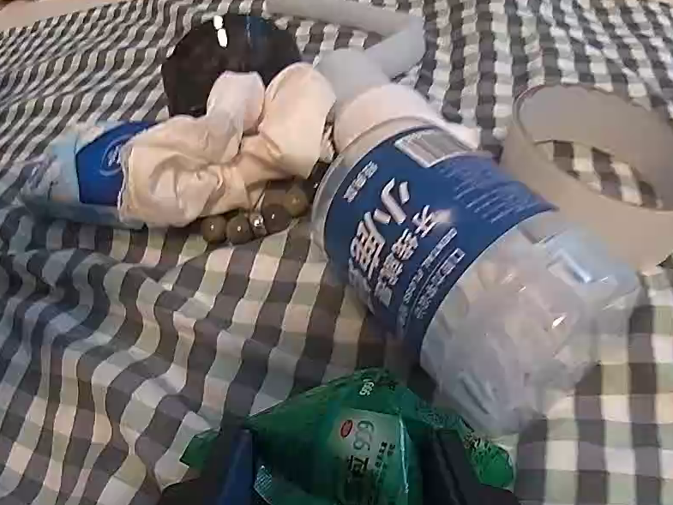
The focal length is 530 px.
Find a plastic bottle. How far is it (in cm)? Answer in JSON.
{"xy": [471, 267], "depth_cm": 12.4}
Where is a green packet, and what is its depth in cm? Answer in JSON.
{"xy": [338, 469], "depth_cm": 11.2}
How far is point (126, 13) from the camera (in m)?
0.391
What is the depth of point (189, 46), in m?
0.237
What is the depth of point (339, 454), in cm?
11.3
